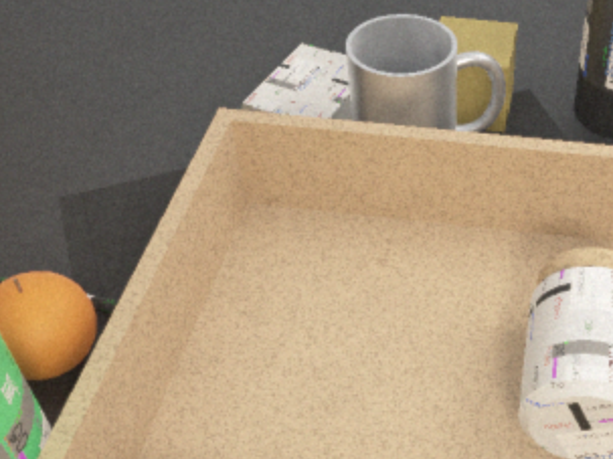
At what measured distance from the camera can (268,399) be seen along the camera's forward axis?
0.537 metres

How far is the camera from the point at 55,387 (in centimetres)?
56.6

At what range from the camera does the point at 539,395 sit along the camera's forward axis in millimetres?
450

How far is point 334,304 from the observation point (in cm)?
58.5
